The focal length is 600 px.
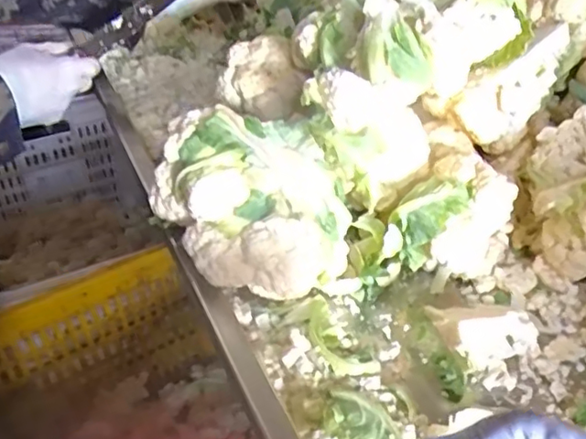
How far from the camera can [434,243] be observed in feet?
1.758

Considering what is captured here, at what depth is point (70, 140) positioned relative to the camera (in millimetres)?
1189

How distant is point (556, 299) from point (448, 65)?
0.782ft

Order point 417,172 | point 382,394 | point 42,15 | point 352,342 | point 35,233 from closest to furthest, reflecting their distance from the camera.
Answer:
point 382,394
point 352,342
point 417,172
point 42,15
point 35,233

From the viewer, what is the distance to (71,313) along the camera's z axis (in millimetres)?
764

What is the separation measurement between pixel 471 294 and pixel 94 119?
87.3 cm

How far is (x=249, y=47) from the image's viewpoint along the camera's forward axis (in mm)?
667

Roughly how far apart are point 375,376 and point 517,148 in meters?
0.304

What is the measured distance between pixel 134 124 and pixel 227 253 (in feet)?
1.200

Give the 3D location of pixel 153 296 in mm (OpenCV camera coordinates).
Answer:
(-189, 105, 830)

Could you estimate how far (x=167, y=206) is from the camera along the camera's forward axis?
0.504 m

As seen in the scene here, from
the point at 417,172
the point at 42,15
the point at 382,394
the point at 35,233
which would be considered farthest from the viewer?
the point at 35,233

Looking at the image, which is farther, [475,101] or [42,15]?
[42,15]

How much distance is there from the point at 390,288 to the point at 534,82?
261 millimetres

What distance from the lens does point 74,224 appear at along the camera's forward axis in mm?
1193

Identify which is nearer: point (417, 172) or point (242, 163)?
point (242, 163)

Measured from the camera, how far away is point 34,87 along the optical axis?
2.308 ft

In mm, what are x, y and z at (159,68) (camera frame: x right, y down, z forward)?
(-204, -232, 937)

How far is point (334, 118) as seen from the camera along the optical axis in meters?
0.538

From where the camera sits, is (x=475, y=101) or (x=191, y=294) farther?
(x=191, y=294)

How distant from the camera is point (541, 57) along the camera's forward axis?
0.599 m

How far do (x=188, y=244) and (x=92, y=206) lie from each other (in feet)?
2.545

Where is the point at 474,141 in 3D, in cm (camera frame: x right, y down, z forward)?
(18.5, -8.0, 60.8)
